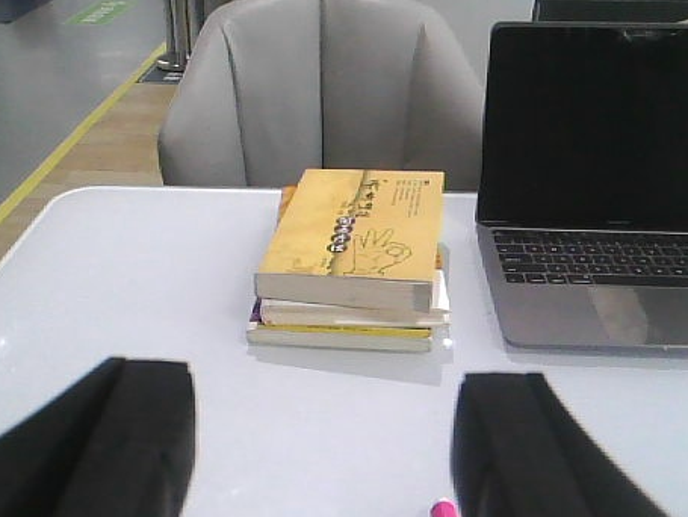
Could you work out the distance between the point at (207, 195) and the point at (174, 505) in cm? 77.6
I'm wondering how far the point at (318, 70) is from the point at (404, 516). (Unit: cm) 78.0
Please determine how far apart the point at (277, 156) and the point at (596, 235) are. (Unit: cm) 51.5
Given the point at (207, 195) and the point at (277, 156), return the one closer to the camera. point at (207, 195)
